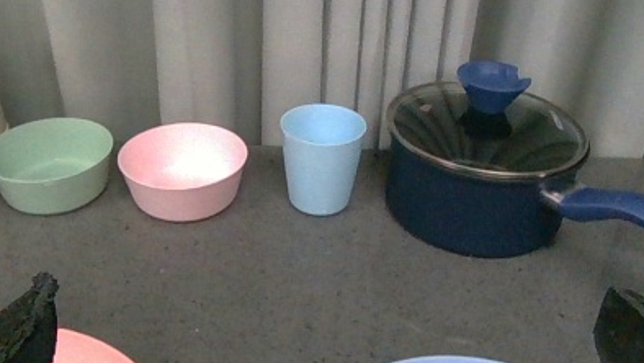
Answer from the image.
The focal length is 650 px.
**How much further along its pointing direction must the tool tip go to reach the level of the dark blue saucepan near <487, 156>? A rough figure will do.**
About 37 centimeters.

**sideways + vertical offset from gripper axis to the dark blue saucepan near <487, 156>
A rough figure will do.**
You'd move 16 centimeters to the right and 19 centimeters down.

